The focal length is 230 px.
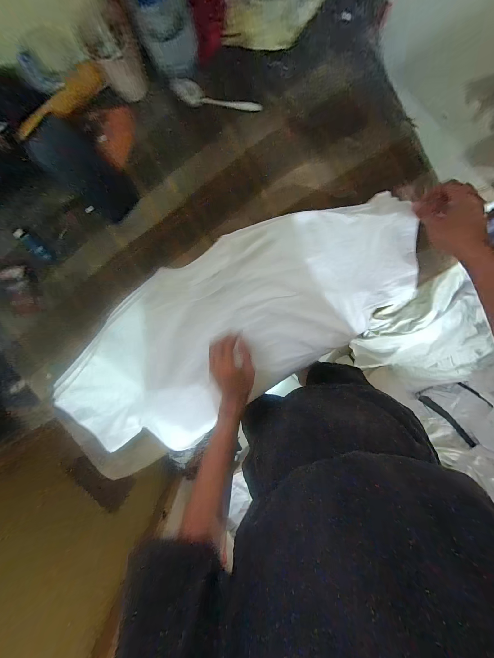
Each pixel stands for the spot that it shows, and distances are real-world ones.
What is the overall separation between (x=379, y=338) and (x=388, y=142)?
57.7cm

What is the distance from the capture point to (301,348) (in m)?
0.540

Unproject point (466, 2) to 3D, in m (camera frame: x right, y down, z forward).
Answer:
(0.366, -0.544, 0.379)

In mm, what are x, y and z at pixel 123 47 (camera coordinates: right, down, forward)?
(-202, -460, 371)

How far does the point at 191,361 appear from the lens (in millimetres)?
531

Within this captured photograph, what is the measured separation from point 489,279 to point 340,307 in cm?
22.9

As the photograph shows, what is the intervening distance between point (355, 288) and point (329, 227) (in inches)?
5.63

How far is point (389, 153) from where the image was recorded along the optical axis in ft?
1.550

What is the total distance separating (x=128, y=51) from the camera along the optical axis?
375mm

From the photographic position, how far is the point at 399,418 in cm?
41.2

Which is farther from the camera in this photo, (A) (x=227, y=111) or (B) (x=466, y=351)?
(B) (x=466, y=351)

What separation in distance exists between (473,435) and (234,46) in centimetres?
114.5

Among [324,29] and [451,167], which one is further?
[451,167]

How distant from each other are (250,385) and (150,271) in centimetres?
34.8

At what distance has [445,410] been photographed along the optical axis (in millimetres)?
780

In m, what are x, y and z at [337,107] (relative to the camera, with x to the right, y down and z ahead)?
(0.186, -0.453, 0.464)

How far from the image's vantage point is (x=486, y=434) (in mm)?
678

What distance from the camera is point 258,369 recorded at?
54.8 centimetres

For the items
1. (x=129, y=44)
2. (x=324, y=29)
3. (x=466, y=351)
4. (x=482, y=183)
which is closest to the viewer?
(x=129, y=44)

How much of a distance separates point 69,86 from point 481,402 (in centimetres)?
127.2

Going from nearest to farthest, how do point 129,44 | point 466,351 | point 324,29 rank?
1. point 129,44
2. point 324,29
3. point 466,351

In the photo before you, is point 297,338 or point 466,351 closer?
point 297,338

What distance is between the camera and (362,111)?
46.5 centimetres
